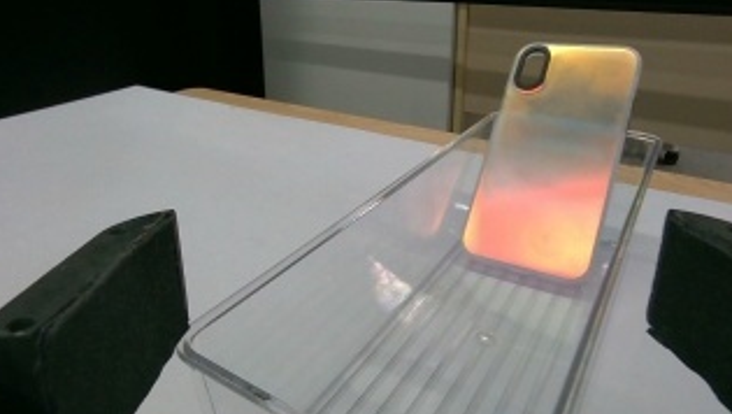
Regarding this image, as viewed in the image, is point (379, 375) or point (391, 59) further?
point (391, 59)

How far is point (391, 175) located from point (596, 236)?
0.183 meters

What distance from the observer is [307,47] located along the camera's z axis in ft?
5.754

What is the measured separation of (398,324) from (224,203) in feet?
0.602

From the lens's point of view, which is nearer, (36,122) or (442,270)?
(442,270)

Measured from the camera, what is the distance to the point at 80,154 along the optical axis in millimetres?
470

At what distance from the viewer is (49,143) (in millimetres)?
502

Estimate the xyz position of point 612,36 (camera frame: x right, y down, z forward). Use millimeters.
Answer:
(620, -430, 1246)

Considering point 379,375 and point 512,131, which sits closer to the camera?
point 379,375

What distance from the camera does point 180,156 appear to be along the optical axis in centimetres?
46.3

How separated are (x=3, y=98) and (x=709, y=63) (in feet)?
5.506

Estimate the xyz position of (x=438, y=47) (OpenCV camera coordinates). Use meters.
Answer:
(0.217, -0.478, 1.500)

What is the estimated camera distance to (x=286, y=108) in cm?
66.7

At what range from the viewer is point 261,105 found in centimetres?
68.5

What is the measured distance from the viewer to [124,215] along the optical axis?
0.361 m

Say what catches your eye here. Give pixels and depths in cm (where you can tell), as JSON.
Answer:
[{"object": "long clear plastic tray", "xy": [370, 384]}, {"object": "iridescent phone case", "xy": [558, 163], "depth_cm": 28.5}]

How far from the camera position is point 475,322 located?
0.250 metres

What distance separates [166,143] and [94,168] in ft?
0.252
